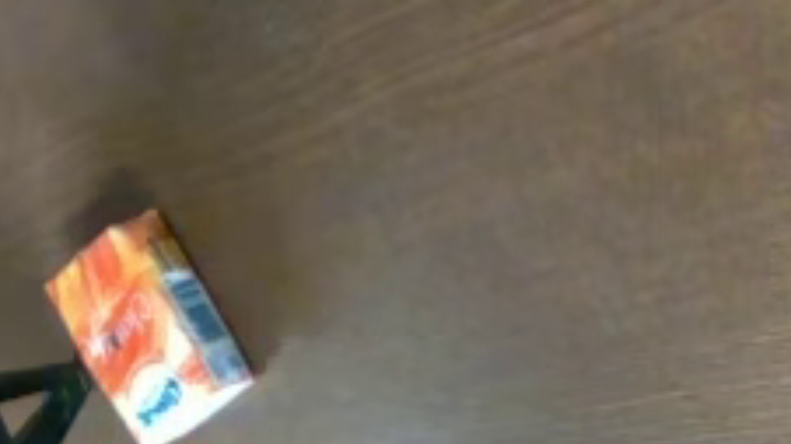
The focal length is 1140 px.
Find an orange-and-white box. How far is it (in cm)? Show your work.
Position in the image: (162, 351)
Opposite edges: (95, 241), (201, 422)
Size in pixels = √((201 - 95)² + (422 - 241)²) = 210 px
Physical size ≈ 7.6 cm
Depth = focal length × physical size / size in pixels = 1140 × 7.6 / 210 = 41.3 cm
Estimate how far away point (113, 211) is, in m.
0.44
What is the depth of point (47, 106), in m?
0.44
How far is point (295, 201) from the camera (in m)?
0.39
